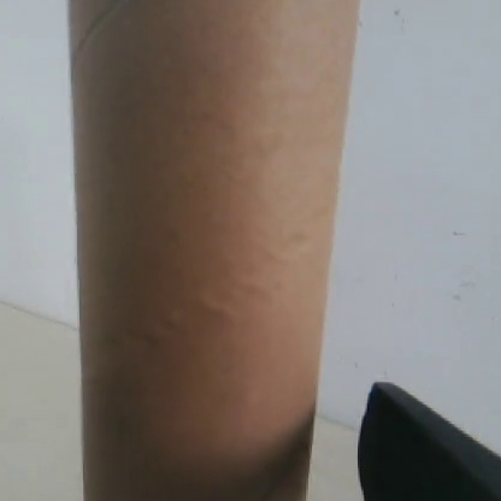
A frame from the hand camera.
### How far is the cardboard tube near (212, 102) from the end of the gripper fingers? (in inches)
Approximately 2.5 inches.

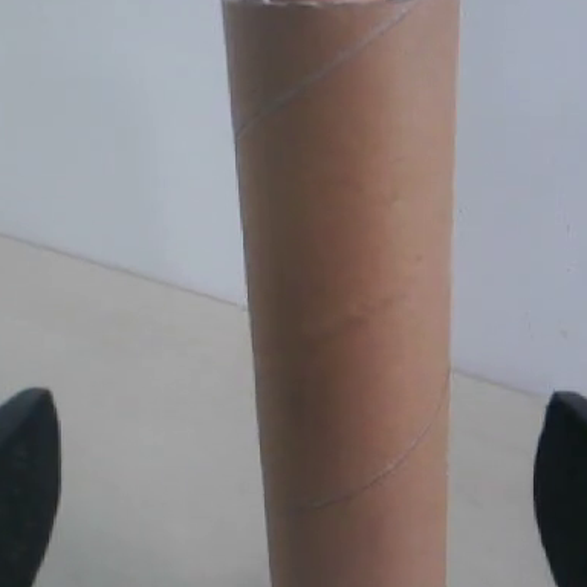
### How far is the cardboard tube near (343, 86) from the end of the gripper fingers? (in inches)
Approximately 2.6 inches.

